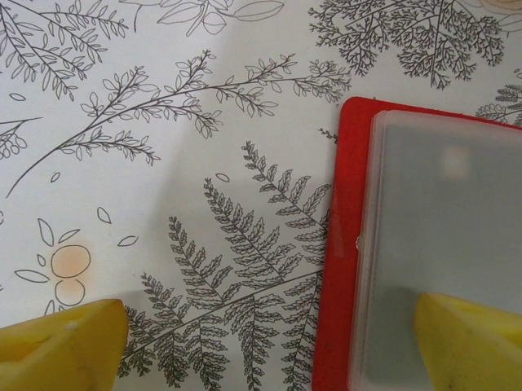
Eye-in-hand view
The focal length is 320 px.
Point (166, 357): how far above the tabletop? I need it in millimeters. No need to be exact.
0
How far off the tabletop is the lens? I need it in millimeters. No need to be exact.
112
